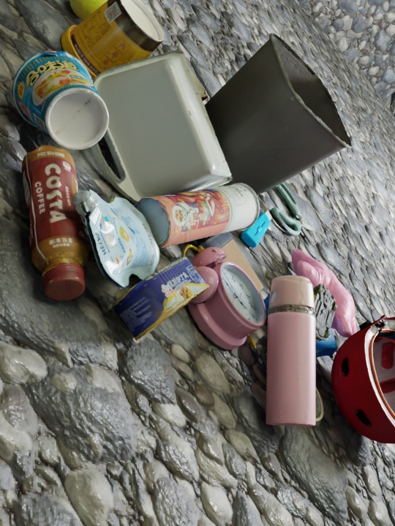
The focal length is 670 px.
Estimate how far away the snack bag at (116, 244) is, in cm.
75.1
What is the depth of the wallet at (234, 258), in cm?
101.1
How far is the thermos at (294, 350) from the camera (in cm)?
90.9
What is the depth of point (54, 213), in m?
0.676
